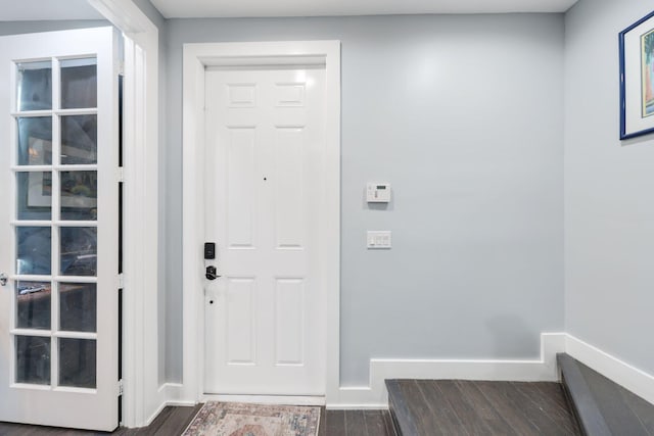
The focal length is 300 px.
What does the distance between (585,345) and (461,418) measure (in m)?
0.95

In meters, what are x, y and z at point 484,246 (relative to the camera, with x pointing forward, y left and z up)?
(2.02, -1.05, -0.19)

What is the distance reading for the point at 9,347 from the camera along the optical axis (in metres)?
1.80

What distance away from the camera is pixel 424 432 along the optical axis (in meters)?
1.52

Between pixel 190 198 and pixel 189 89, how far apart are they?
731 millimetres

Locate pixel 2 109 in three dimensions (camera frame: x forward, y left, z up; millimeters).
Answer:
(1801, 1923, 642)

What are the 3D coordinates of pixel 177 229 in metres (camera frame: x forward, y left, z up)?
(2.05, 1.01, -0.08)

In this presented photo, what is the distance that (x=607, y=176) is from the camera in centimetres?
173

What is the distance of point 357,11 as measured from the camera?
196 cm

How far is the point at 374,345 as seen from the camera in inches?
79.2

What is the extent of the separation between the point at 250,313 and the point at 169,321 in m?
0.54

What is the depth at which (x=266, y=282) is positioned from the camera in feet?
6.89

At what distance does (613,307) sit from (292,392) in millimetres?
2009

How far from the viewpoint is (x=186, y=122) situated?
2.03 m

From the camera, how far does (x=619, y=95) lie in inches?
65.1

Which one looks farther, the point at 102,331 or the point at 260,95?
the point at 260,95

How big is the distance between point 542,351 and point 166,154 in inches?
111

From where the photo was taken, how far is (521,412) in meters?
1.67

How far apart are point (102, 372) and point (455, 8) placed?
309 cm
